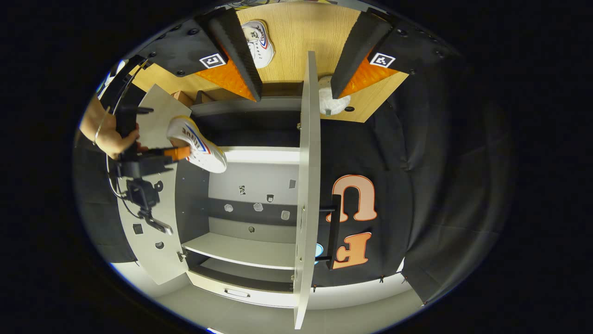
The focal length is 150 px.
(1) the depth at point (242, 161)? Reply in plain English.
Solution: Roughly 0.624 m.
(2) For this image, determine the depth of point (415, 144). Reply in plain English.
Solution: I'd say 0.668 m.
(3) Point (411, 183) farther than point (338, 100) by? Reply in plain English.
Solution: 0.308 m.
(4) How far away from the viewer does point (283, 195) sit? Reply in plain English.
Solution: Maybe 0.668 m.
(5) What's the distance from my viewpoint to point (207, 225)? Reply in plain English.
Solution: The camera is 0.612 m from point (207, 225).
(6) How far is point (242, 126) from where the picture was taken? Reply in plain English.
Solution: Roughly 0.647 m.
